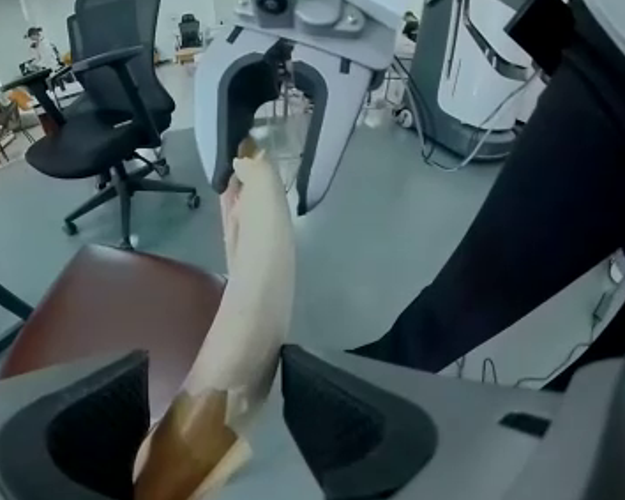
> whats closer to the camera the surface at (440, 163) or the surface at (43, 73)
The surface at (43, 73)
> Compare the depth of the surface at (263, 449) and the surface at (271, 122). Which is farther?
The surface at (271, 122)
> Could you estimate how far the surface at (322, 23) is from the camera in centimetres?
12.5 cm
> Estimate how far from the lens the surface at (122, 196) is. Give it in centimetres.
93.8 cm
